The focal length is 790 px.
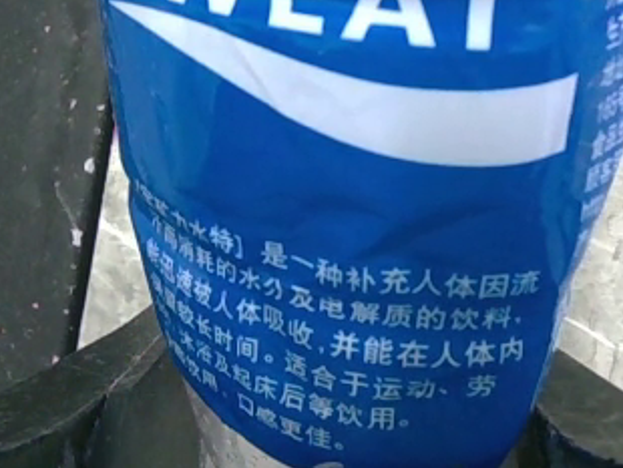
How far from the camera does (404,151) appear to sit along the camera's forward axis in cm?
5.6

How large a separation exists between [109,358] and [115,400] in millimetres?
15

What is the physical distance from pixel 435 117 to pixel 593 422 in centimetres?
3.9

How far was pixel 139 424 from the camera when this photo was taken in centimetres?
8.5

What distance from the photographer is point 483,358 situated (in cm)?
6.7

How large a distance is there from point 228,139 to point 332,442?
3.0 centimetres

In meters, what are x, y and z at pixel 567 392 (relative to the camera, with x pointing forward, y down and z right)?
(0.086, 0.017, 0.028)

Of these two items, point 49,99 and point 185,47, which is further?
point 49,99

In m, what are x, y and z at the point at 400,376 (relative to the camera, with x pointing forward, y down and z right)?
(0.067, 0.012, 0.008)

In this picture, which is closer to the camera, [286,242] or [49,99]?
[286,242]

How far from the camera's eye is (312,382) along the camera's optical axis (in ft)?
0.230

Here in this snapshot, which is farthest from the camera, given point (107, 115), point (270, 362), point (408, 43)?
point (107, 115)

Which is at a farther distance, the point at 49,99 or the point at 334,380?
the point at 49,99

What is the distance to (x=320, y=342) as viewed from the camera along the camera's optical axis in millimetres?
67

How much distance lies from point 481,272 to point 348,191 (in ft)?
0.041

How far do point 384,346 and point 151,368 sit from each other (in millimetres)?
40

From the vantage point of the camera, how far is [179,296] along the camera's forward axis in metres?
0.076

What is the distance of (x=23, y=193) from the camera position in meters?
0.229

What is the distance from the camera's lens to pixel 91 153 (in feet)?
0.739

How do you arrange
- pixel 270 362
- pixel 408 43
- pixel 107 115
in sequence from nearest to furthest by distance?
pixel 408 43 < pixel 270 362 < pixel 107 115

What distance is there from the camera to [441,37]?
5.1cm

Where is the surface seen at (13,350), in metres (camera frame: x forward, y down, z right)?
(0.234, 0.033, -0.085)
